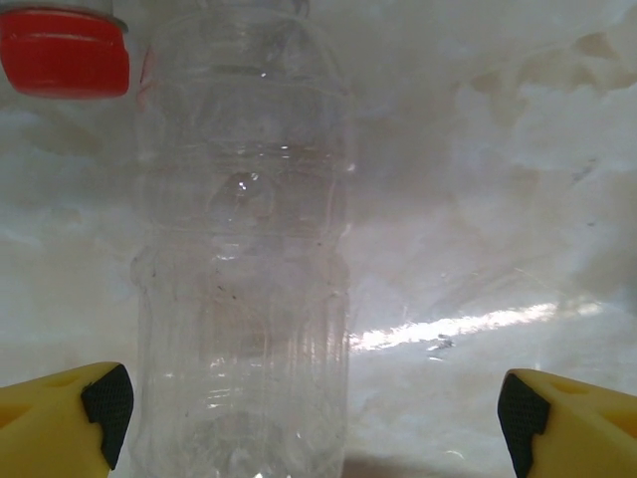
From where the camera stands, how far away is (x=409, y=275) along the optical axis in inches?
6.08

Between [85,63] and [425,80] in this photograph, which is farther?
[425,80]

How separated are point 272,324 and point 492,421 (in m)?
0.107

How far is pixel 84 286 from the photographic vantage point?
0.159 metres

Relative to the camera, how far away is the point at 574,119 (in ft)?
0.452

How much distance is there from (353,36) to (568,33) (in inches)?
2.85

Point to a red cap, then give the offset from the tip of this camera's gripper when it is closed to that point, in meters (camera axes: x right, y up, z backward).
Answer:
(65, 52), offset (-0.063, 0.082, -0.004)

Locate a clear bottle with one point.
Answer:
(244, 279)

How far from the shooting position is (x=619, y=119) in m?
0.137

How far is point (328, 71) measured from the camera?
0.136 meters

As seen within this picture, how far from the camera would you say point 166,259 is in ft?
0.506

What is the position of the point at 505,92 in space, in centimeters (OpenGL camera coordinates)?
(6.8, 5.3, -13.6)

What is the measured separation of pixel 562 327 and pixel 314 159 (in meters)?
0.122

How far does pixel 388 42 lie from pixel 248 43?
4.8 cm

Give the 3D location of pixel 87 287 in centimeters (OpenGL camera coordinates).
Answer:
(-9.2, -1.8, -15.9)

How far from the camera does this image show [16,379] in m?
0.172

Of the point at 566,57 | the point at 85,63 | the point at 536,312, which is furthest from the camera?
the point at 536,312

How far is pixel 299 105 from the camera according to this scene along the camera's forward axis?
0.456ft

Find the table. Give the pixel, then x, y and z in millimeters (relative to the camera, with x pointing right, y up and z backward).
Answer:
(518,179), at (76, 23, -144)
